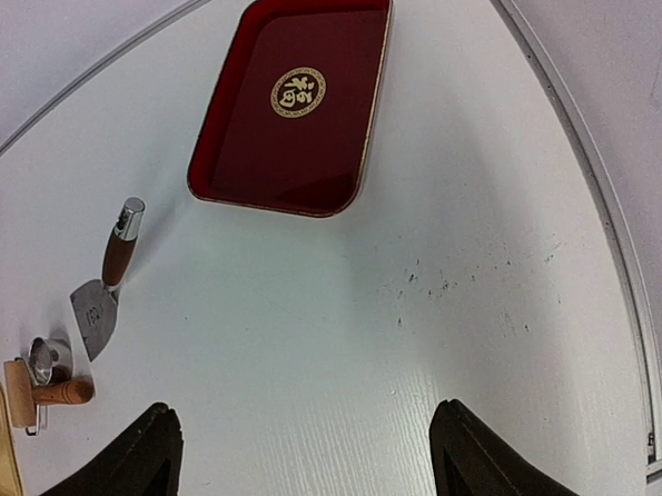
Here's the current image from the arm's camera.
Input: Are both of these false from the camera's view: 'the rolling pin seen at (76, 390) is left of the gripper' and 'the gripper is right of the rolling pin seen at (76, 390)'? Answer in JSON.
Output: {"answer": "no"}
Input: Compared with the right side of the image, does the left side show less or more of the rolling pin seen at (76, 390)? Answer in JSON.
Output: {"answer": "more"}
